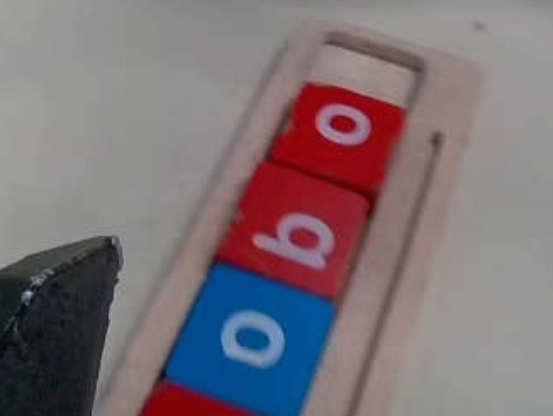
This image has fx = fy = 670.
1. Which lies at a shorter distance from the camera: the spot at pixel (24,376) or the wooden tray seen at (401,279)?
spot at pixel (24,376)
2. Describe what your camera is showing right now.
A pale holder lies at an angle on a light surface with a row of red and blue lettered tiles in it, and a dark gripper finger shows at the lower left.
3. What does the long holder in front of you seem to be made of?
It seems to be made of pale wood.
4. Next, the distance between the spot at pixel (214,281) and the wooden tray seen at (401,279). Give it in centimetres. Number only.
4.7
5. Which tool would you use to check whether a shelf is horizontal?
A spirit level
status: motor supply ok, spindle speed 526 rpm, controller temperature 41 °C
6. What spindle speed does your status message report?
526 rpm
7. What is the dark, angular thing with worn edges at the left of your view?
Probably one of your gripper's fingers
